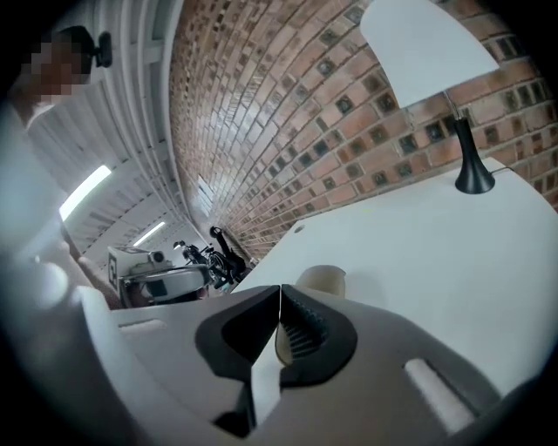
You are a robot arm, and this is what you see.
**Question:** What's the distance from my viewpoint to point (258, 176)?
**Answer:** around 69.4 cm

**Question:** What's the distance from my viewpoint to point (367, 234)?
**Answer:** around 27.9 cm

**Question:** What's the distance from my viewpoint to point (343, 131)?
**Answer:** around 32.6 cm

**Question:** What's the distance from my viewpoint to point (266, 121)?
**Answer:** around 45.3 cm

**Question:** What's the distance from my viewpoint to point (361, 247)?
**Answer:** around 26.2 cm

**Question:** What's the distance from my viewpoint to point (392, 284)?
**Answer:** around 15.2 cm

